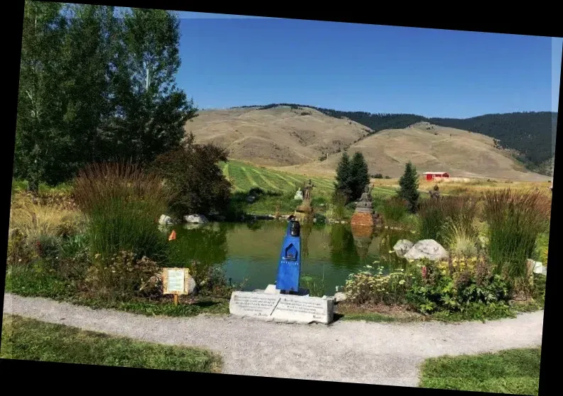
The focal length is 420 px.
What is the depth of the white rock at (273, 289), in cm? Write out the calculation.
Edge pixels: (264, 289), (280, 290)
True size ≈ 20.0 cm
Size in pixels = √((280 - 264)² + (290 - 289)²) = 16 px
Distance from the camera = focal length · true size / size in pixels = 420 · 20.0 / 16 = 525.0 cm
